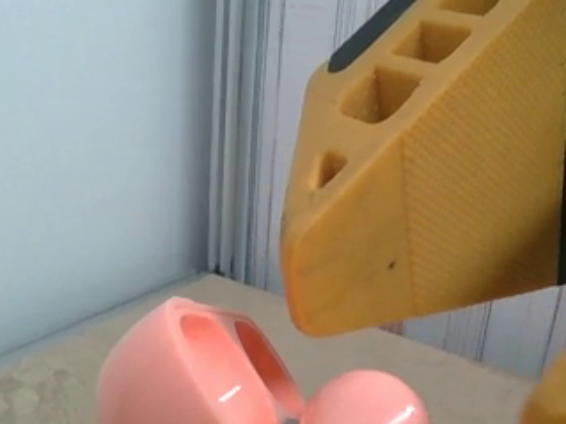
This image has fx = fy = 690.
(1) Say the depth of pixel [495, 343].
Solution: From where the picture was taken, pixel [495, 343] is about 30.7in away.
(2) Pixel [109, 93]: less than 20in from camera? Return a boolean.
Solution: false
(3) I want to know how far pixel [206, 109] is from the camera.
Solution: Pixel [206, 109] appears at a camera distance of 38.6in.
